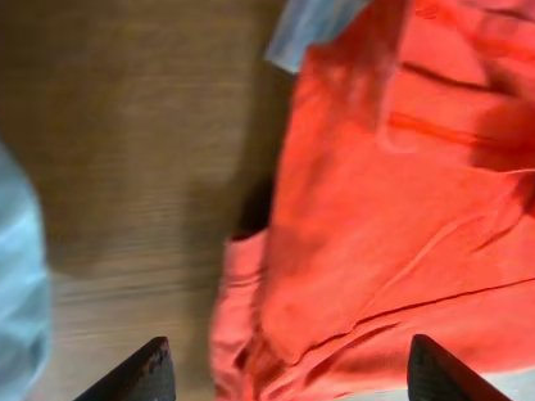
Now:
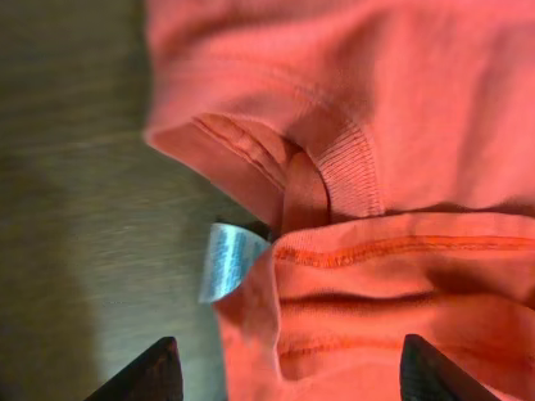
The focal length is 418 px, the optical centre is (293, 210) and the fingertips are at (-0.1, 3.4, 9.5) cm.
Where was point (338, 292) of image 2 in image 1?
[425, 67]
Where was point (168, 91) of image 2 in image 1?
out of view
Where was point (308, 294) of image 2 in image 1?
[403, 60]
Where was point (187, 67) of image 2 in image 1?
out of view
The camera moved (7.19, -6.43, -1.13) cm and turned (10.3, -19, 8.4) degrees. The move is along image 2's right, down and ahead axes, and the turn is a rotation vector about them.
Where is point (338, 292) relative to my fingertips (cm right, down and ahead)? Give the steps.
Match in image 1: (425, 67)
Lens distortion: small
Without the rotation = (425, 67) rotated by (-10.3, 19, -8.4) degrees = (568, 100)
Disparity in x = 568 − 338 = 230 px
Pixels from centre = 568 − 293 = 275 px
Depth = (focal length × move right − pixels from centre × move ahead) ÷ disparity = (418 × 7.19 − 275 × (-1.13)) ÷ 230 = (3005.42 − (-310.75)) ÷ 230 = 3316.17 ÷ 230 = 14.4 cm
Right of the camera = (x − centre x) × depth ÷ focal length = (338 − 293) × 14.4 ÷ 418 = 1.6 cm
Down from the camera = (y − centre y) × depth ÷ focal length = (292 − 210) × 14.4 ÷ 418 = 2.8 cm
Offset = (right, down, depth) − fingertips = (1.6, 2.8, 14.4) − (-0.1, 3.4, 9.5) = (1.7, -0.6, 4.9) cm
Would closing now pinch that exact spot? no
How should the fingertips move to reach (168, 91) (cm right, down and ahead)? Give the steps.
Match in image 1: out of view, so can't triangulate
Estimated depth ≈ 13.5 cm
Right of the camera = (x − centre x) × depth ÷ focal length = (168 − 293) × 13.5 ÷ 418 = -4.0 cm
Down from the camera = (y − centre y) × depth ÷ focal length = (91 − 210) × 13.5 ÷ 418 = -3.8 cm
Offset = (right, down, depth) − fingertips = (-4.0, -3.8, 13.5) − (-0.1, 3.4, 9.5) = (-3.9, -7.2, 4.0) cm
Would closing now pinch that exact spot? no
